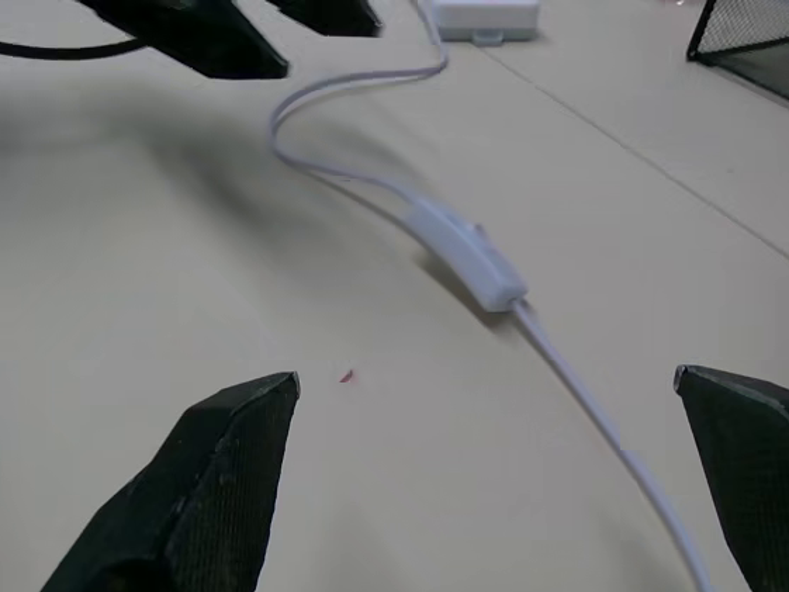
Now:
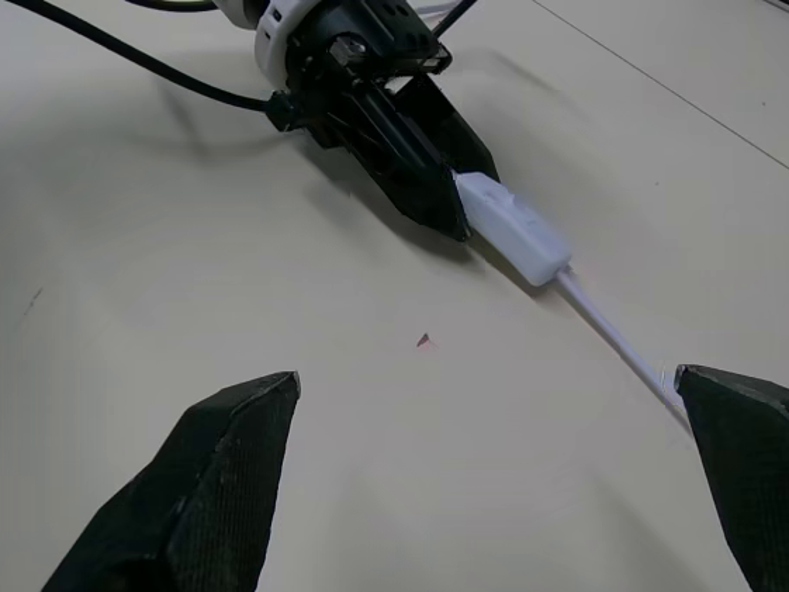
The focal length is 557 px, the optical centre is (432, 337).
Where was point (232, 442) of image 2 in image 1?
on the gripper
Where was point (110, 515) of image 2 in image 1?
on the gripper
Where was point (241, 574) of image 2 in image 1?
on the gripper
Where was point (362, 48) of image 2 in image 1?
moved
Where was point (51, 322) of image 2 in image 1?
out of view
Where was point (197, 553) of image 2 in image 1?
on the gripper
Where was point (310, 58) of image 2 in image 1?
moved
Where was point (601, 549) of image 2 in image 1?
out of view
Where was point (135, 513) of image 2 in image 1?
on the gripper
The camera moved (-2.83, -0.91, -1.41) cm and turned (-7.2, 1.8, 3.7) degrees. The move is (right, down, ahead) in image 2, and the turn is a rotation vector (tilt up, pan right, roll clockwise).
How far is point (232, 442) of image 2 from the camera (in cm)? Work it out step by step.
Match in image 1: it moves with the camera, so can't triangulate
Depth ≈ 7.3 cm
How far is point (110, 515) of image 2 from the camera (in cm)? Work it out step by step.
Match in image 1: it moves with the camera, so can't triangulate
Depth ≈ 6.0 cm
